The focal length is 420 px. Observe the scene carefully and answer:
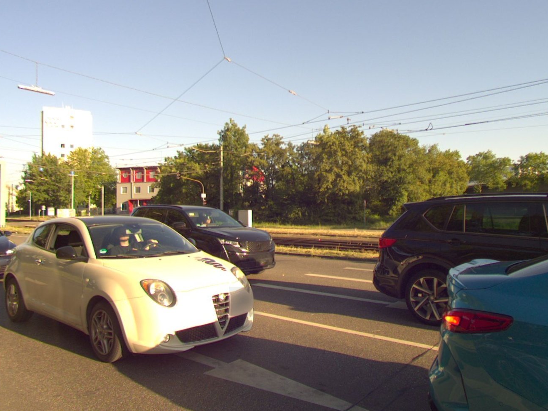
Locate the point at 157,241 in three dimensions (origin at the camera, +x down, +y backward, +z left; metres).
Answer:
(0.52, -6.21, 1.72)

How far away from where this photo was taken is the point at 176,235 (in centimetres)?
574

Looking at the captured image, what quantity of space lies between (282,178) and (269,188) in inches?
220

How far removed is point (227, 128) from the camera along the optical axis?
63.4m

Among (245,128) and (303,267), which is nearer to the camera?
(303,267)

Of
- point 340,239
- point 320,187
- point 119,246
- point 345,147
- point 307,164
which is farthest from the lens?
point 307,164

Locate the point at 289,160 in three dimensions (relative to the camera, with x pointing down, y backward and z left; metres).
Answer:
(-6.01, -58.28, -2.21)

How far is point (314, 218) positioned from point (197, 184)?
2409cm

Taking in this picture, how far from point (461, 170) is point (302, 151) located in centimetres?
2322

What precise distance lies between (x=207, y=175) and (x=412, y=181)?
31.3 m

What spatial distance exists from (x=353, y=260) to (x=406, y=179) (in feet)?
119

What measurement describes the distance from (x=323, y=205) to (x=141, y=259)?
49.3 meters

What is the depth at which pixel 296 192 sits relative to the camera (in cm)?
5297

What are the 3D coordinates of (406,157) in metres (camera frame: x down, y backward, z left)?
(-5.28, -47.91, -15.07)

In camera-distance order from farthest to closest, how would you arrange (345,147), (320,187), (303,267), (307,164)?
1. (307,164)
2. (320,187)
3. (345,147)
4. (303,267)

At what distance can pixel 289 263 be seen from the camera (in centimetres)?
1239

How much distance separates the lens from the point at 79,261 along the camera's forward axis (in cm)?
459

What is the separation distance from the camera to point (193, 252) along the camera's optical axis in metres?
5.14

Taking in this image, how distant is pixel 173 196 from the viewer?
6847 cm

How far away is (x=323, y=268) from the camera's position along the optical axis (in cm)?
1140

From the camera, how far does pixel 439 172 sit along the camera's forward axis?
59.3 m

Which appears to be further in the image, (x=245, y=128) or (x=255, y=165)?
(x=245, y=128)

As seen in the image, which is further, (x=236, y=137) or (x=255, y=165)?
(x=236, y=137)
